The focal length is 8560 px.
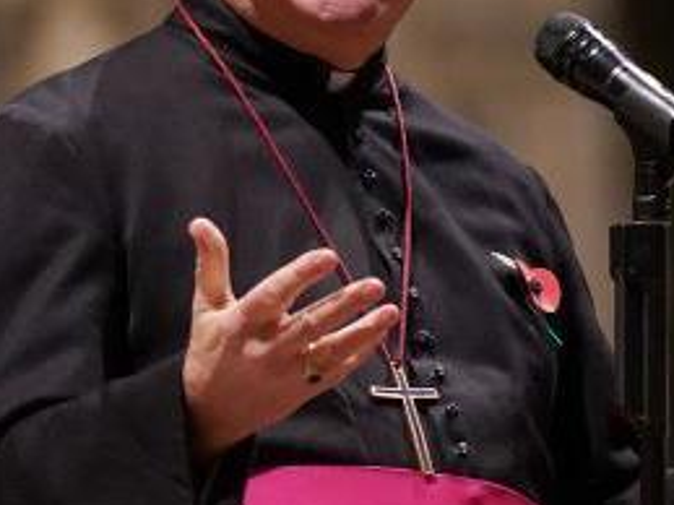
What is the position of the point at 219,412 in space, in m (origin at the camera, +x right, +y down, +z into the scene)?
(-0.09, 0.12, 6.29)

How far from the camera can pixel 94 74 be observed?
23.4 ft

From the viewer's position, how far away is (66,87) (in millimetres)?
7055

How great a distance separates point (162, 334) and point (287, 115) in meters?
0.41

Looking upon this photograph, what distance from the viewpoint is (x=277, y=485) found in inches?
267

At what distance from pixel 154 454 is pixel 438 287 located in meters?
0.89

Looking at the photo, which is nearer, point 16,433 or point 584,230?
point 16,433

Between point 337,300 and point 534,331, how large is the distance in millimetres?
1149

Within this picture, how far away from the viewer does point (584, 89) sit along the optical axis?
696cm

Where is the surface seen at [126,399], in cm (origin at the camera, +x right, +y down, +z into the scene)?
(-16, 11, 638)

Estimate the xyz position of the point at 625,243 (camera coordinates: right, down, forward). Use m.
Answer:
(0.23, -0.01, 6.77)

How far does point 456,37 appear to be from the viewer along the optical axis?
28914 millimetres

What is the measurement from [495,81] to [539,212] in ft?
70.7

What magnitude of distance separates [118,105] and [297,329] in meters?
0.90

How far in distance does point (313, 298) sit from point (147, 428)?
59cm

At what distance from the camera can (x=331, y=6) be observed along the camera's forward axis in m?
6.98

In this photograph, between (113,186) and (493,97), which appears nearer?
(113,186)

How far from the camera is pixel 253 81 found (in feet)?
23.6

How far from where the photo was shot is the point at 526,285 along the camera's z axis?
7.29m

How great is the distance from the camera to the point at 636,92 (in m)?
6.89

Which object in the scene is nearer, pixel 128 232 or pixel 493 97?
pixel 128 232
